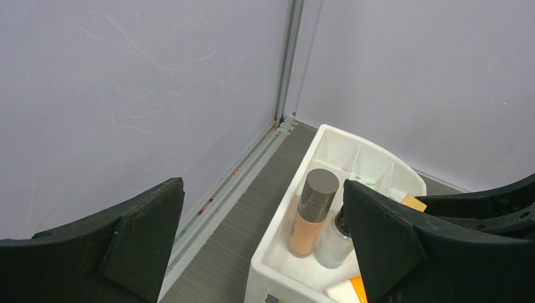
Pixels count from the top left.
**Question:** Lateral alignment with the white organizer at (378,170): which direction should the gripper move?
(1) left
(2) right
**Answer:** 2

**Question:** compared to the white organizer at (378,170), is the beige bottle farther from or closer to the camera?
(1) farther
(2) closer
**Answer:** 2

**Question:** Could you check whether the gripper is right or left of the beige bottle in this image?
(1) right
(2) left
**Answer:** 2

